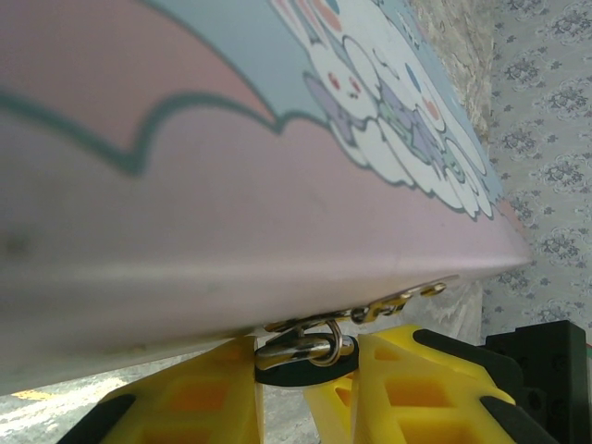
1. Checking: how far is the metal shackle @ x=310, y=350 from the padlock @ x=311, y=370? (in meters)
roughly 0.011 meters
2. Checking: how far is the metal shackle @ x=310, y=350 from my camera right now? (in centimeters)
roughly 7.7 centimeters
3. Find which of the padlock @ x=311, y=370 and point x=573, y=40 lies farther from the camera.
point x=573, y=40
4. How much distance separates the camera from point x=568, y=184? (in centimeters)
roughly 53.2 centimeters
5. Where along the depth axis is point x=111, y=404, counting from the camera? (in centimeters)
roughly 6.1 centimeters
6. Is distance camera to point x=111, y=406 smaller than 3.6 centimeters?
no
